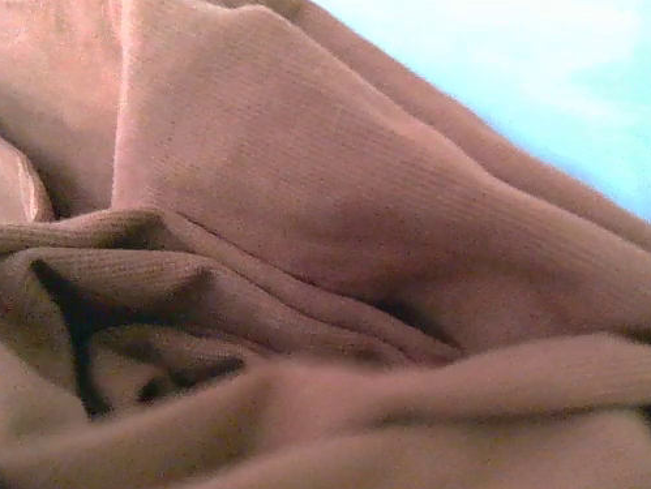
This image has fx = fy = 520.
From the camera's viewpoint, the farther of the spot at (187, 183) and the spot at (637, 235) is the spot at (187, 183).
Measured from the camera, the farther of the spot at (565, 446) and the cloth at pixel (337, 221) is the cloth at pixel (337, 221).
Looking at the spot at (159, 194) and the spot at (598, 222), the camera sits closer to the spot at (598, 222).
The range from the camera to the spot at (346, 153) is 7.8 centimeters.
The distance separating the spot at (187, 183) and the cloth at pixel (337, 221) is roughly 3.1 centimeters.
The spot at (204, 316) is at a depth of 9.6 centimeters.
